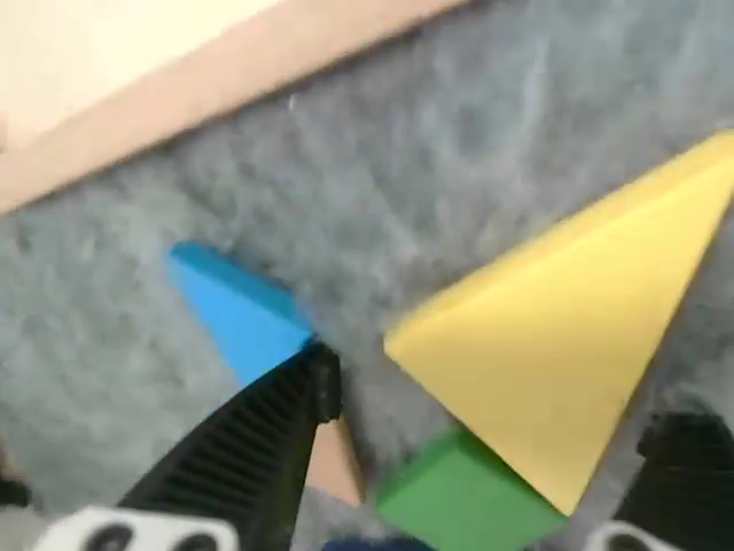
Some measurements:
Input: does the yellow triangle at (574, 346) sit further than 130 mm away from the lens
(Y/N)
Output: N.
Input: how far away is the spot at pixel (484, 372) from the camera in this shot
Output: 102 mm or so.
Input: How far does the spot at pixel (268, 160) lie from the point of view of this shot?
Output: 99 mm, roughly.
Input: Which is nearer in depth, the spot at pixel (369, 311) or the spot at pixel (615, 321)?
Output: Should be the spot at pixel (615, 321).
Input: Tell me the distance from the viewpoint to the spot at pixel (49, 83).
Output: It's 99 mm away.
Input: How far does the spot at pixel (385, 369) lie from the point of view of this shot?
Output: It's roughly 122 mm from the lens.
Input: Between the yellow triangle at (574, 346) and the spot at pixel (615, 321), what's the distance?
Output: Close to 9 mm.
